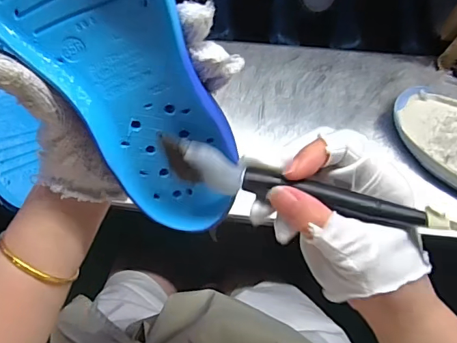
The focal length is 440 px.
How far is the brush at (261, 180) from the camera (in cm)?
25.3
